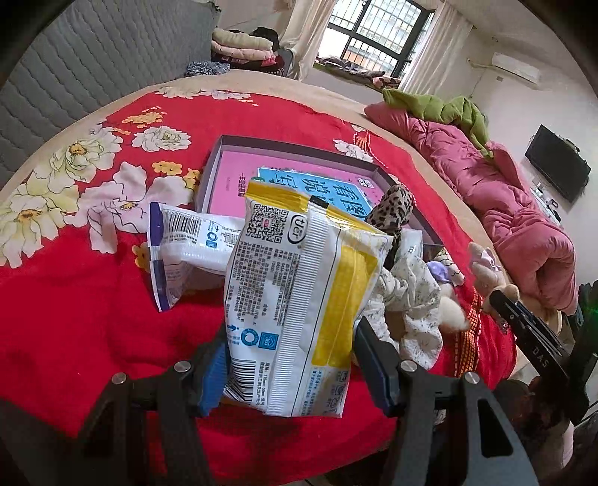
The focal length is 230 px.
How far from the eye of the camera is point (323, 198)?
0.307 metres

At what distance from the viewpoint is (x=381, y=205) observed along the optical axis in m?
0.186

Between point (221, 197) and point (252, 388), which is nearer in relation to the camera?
point (252, 388)

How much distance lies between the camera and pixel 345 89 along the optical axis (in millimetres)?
2234

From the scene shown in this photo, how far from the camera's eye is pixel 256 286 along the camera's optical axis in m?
0.095

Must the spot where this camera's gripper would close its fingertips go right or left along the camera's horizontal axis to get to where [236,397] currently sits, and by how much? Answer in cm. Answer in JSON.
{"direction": "left", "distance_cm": 2.8}

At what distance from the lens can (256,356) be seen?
9.4 centimetres

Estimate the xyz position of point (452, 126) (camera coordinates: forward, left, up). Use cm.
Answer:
(80.4, -78.2, 67.9)

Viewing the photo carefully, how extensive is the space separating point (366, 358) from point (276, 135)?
0.458 meters

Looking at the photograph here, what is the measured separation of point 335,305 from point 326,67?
3094 millimetres

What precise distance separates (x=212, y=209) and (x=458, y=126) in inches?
50.82

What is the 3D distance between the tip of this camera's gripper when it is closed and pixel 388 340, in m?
0.080

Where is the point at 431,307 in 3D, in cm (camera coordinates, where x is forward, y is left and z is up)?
(16.0, -10.9, -3.7)

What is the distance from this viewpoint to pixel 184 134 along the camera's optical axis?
32.3 centimetres

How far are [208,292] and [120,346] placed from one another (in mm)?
83

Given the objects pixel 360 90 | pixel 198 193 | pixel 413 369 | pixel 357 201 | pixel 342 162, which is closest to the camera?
pixel 413 369

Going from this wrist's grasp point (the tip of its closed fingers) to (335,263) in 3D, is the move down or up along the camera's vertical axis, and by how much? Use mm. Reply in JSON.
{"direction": "up", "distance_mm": 34}

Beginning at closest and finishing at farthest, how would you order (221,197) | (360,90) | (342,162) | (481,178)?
(221,197), (342,162), (481,178), (360,90)

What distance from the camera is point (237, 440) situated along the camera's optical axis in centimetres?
11.2

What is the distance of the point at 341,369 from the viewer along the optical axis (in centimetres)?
10.1

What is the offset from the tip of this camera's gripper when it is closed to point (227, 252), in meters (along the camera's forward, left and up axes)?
(0.028, 0.049, 0.041)

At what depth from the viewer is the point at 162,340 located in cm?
13.4

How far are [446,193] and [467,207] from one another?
128 millimetres

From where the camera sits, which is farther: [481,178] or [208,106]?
[481,178]

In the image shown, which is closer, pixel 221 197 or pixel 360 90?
pixel 221 197

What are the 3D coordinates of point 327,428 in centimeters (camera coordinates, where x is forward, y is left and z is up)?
(13.5, -2.2, -12.2)

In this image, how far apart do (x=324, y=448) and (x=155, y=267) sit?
0.179m
